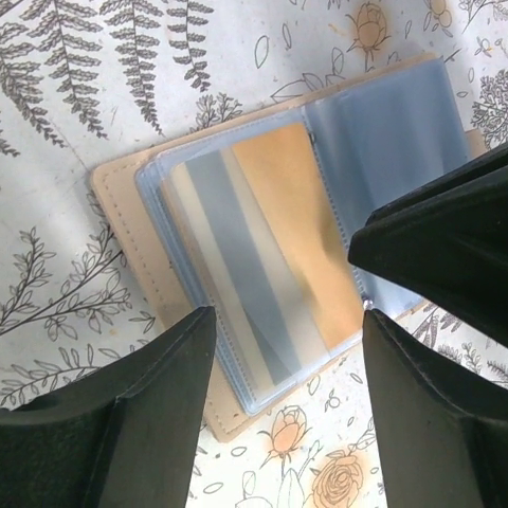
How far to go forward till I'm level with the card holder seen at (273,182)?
Around 0.05 meters

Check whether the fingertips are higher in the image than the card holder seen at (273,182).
No

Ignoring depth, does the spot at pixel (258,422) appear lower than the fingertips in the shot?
Yes

